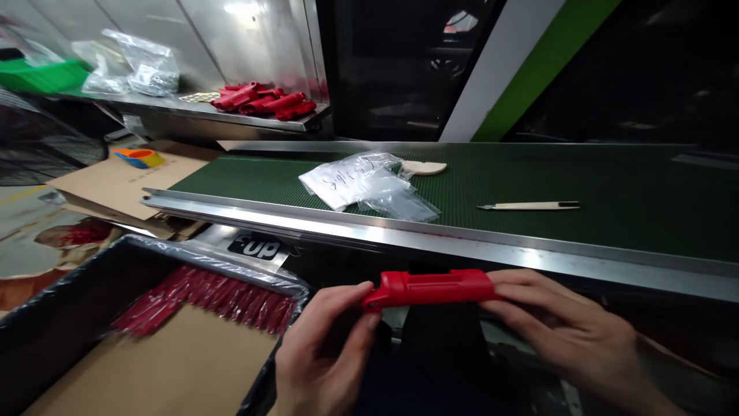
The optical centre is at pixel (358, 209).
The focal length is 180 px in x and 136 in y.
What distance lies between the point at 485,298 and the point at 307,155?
61.0 centimetres

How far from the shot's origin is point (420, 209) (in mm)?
350

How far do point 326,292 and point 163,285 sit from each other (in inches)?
27.46

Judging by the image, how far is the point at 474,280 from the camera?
154mm

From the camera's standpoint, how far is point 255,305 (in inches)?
19.47

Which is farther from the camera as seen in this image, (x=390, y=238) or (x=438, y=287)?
(x=390, y=238)

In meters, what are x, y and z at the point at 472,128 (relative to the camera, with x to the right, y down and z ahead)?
(0.294, -0.276, 0.474)

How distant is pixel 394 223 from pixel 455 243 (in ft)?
0.337

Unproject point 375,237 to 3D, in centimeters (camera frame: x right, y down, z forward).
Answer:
(3.0, 6.6, 31.5)

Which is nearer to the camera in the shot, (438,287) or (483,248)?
(438,287)

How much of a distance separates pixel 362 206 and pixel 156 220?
70.7 cm

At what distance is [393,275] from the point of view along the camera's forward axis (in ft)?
0.509

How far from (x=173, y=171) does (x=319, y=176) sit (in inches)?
26.16

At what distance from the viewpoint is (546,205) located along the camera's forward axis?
0.315 m

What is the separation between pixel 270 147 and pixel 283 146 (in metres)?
0.051

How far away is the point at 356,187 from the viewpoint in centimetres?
40.3

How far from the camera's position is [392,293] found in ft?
0.479

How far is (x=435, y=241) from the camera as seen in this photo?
0.295 m

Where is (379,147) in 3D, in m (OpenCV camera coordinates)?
(0.058, -0.228, 0.510)

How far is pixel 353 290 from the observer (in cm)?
15.0
